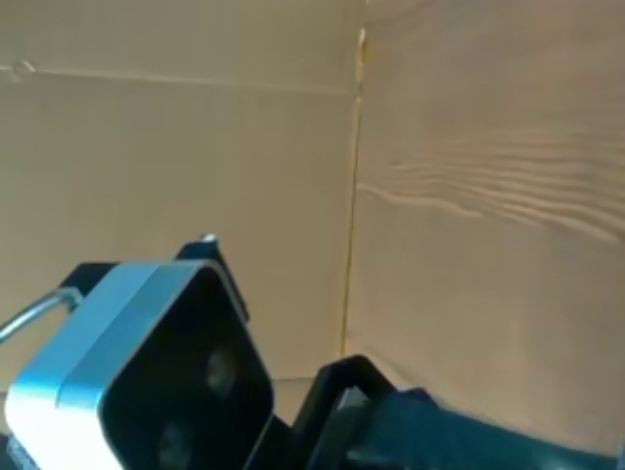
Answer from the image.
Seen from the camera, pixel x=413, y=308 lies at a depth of 76.4 cm.
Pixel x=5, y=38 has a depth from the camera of 74.3 cm.
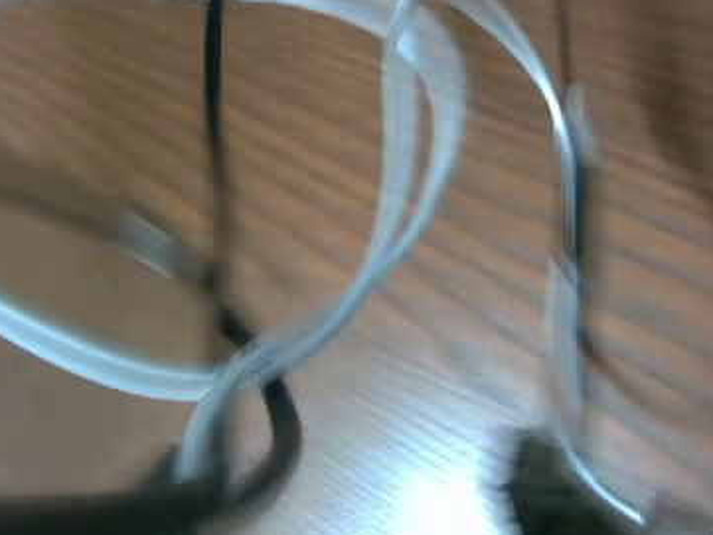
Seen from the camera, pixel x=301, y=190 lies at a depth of 25.9 cm.
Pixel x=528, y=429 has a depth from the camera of 21.5 cm.
